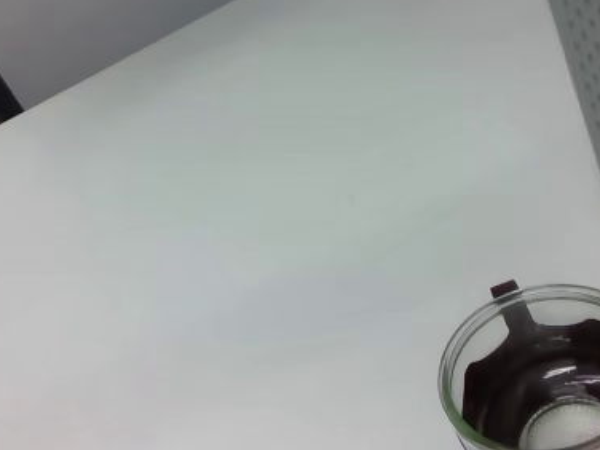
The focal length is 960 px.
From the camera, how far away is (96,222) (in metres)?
0.606

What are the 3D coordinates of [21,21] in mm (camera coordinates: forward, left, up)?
(873, 255, 186)

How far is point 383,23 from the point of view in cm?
63.8

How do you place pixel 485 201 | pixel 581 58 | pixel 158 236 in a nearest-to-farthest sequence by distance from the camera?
pixel 581 58 < pixel 485 201 < pixel 158 236

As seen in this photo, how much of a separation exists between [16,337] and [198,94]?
213 mm

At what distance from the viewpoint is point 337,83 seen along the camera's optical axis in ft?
1.994

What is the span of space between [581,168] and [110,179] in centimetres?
30.8

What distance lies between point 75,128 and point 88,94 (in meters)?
0.042

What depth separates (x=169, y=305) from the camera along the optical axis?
51.9 centimetres

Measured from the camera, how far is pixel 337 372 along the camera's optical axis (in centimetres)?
43.9

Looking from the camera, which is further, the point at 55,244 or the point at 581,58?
the point at 55,244

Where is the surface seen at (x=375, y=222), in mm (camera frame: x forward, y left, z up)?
(501, -39, 1)

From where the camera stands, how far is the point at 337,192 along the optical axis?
0.530 metres

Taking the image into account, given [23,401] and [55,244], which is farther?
[55,244]

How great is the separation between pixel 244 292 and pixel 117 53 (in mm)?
476

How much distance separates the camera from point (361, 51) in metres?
0.624

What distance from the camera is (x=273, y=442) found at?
0.425m

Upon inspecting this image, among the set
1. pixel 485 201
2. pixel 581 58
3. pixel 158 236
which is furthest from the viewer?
pixel 158 236

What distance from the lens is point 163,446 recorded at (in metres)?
0.450

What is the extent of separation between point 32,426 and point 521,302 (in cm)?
25.9

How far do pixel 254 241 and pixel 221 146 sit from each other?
0.104 metres

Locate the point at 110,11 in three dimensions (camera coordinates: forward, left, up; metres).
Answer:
(0.882, 0.175, 0.197)
